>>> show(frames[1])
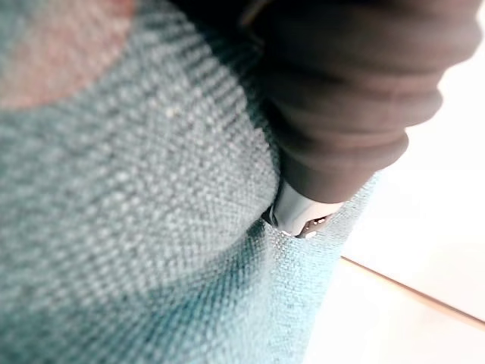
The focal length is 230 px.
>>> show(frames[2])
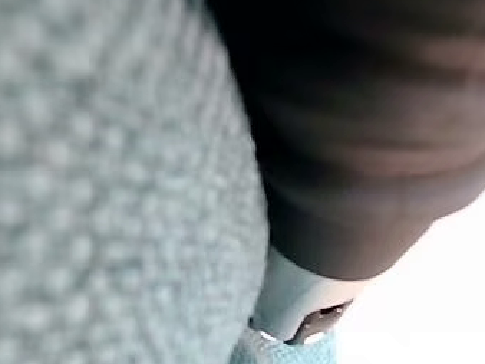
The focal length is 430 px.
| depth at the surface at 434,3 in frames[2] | 0.05 metres. |
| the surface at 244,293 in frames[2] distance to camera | 0.07 metres. |
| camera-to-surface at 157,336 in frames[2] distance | 0.05 metres. |
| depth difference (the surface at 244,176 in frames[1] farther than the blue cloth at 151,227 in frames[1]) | 0.02 metres. |
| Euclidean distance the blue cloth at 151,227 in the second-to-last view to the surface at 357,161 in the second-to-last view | 0.07 metres. |
